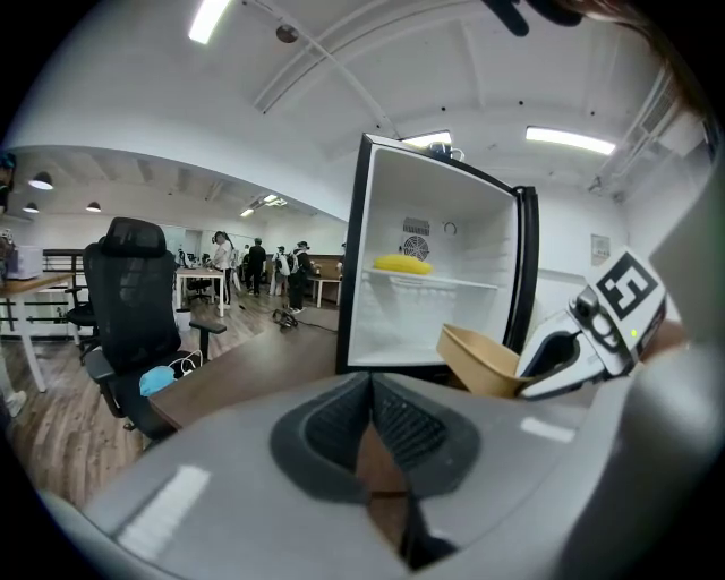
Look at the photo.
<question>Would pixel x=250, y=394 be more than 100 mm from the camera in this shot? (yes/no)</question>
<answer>yes</answer>
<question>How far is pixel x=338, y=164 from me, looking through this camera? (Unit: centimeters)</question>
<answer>332.6</answer>
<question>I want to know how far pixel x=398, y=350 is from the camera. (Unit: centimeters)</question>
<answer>37.0</answer>
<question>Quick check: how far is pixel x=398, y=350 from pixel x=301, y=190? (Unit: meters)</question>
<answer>3.320</answer>
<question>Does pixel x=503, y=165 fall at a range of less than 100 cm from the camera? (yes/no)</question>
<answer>no</answer>
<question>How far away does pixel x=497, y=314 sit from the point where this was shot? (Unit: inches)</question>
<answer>14.8</answer>
